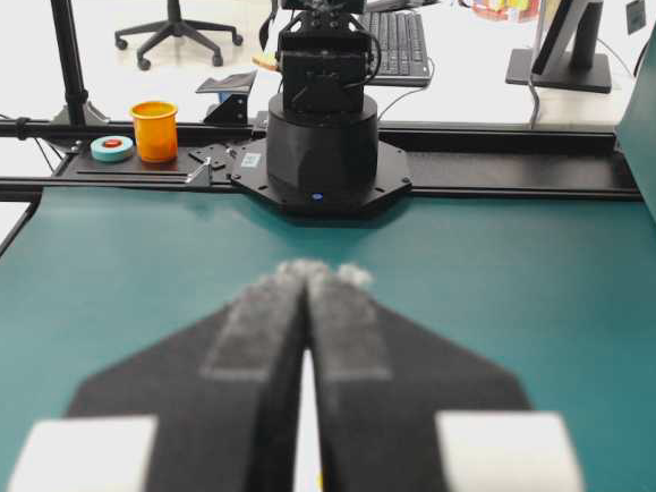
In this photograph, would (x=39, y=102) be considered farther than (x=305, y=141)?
Yes

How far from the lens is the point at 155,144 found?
902 millimetres

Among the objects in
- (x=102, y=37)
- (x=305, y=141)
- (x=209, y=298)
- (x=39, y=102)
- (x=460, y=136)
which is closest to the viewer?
(x=209, y=298)

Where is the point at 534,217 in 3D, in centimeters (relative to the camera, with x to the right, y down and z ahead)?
(22.7, -3.2, 81.6)

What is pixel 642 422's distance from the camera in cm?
54.1

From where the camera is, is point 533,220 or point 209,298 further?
point 533,220

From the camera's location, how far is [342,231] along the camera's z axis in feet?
2.522

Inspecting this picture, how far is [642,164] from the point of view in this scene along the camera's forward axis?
32.52 inches

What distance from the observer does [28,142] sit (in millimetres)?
980

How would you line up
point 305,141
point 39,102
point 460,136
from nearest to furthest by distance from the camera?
1. point 305,141
2. point 460,136
3. point 39,102

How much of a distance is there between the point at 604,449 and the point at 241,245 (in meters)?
0.386

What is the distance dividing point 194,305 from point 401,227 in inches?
9.81

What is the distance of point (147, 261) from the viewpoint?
0.708 metres

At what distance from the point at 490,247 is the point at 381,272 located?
0.126 metres

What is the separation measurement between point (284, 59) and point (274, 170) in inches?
5.39

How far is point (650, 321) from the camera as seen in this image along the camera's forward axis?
0.652 metres

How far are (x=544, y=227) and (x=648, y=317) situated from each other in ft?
0.559

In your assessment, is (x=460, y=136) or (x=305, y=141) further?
(x=460, y=136)

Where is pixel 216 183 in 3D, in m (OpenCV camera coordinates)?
(-0.127, -0.072, 0.844)

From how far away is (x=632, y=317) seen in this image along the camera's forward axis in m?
0.656

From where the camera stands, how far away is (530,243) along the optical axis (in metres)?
0.765

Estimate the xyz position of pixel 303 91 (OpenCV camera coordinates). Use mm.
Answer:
(-25, -155, 740)

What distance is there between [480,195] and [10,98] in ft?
6.570
